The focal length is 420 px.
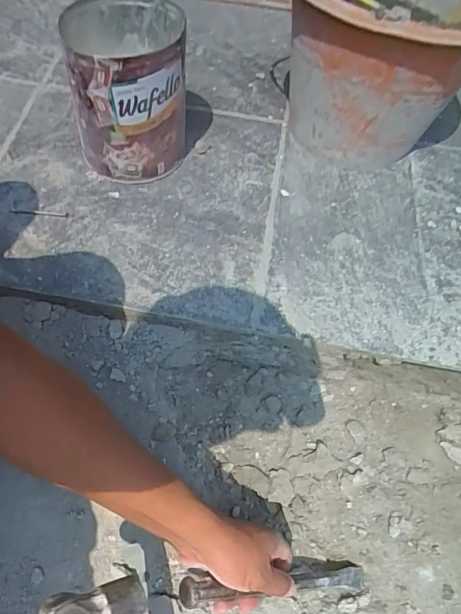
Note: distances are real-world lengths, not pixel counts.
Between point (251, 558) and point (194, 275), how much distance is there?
33.6 cm

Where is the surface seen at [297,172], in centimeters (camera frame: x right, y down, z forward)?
(9.3, -18.8, 68.5)

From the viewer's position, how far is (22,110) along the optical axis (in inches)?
27.68

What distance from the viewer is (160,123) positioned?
1.905ft

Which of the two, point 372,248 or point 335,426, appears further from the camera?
point 372,248

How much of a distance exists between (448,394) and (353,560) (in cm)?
26.5

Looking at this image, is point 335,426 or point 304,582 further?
point 335,426

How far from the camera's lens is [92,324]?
52.3cm

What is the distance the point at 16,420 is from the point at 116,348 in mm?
232

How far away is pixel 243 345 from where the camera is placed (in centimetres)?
53.9

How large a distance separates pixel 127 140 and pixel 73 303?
224 mm

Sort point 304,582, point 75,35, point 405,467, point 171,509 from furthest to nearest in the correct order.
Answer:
point 75,35
point 405,467
point 304,582
point 171,509

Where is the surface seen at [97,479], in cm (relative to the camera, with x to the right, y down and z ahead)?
(-10.6, 13.7, 30.8)

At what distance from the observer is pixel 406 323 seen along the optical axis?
1.785 ft

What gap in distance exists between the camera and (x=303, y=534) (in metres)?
0.457

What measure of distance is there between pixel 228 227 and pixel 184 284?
0.114 metres

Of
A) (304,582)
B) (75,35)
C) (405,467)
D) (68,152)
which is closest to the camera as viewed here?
(304,582)

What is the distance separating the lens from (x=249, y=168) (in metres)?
0.680

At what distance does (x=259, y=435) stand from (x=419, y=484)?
0.693 ft

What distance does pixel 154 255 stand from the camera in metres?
0.560

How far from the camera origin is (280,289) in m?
0.551

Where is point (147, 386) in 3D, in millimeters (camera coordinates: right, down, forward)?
(-102, 98, 493)

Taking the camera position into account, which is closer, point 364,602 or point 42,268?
point 364,602
